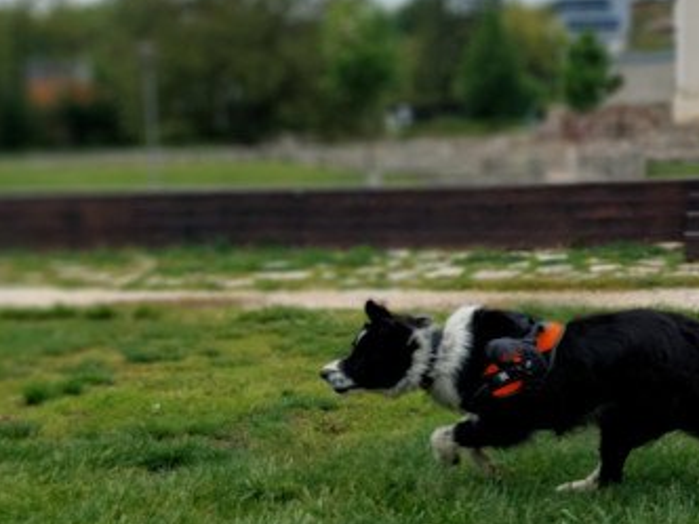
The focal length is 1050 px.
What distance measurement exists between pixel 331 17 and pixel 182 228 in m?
41.1

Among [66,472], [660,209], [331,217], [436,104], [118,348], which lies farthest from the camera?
[436,104]

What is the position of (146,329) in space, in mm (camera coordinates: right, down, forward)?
(-1625, 544, 8586)

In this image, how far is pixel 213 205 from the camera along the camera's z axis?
10933 mm

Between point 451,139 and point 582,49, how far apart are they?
15.4 metres

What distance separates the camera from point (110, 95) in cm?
3905

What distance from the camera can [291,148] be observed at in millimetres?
37690

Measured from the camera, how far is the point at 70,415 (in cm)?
685

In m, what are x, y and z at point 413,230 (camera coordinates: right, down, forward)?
(0.54, -0.26, 8.70)

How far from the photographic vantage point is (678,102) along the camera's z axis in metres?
8.33

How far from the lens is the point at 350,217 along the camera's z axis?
9.47 metres

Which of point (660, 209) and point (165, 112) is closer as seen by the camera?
point (660, 209)

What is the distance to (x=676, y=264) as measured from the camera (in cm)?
607

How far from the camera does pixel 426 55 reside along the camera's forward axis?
77.5m

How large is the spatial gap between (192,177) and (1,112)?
40.3ft

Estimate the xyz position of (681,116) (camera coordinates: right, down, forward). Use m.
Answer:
(2.53, -1.11, 7.92)

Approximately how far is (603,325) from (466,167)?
13921 mm

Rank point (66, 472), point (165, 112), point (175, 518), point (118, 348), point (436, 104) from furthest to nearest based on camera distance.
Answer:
point (436, 104) → point (165, 112) → point (118, 348) → point (66, 472) → point (175, 518)

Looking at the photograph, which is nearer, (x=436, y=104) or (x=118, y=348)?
(x=118, y=348)

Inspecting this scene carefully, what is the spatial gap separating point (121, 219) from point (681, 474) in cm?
865

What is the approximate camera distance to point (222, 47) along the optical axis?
50.9 m

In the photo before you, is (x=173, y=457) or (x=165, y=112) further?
(x=165, y=112)

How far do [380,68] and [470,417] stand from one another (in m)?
46.2
